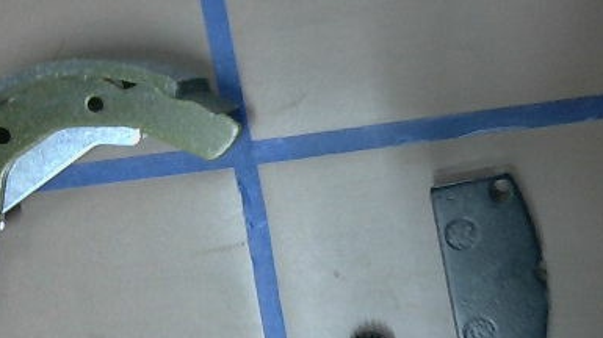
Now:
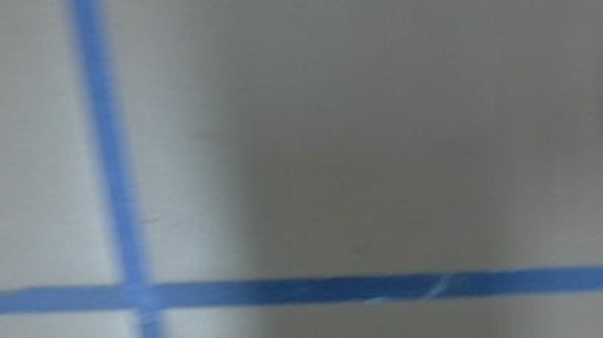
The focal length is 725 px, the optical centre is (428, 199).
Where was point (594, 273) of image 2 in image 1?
out of view
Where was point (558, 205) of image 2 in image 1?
out of view
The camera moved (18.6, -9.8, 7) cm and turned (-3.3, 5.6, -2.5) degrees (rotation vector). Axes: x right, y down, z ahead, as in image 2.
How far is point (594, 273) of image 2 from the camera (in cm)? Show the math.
Match in image 1: out of view, so can't triangulate
Depth ~ 27.2 cm
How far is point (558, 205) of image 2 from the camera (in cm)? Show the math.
Match in image 1: out of view, so can't triangulate
Depth ~ 26.3 cm
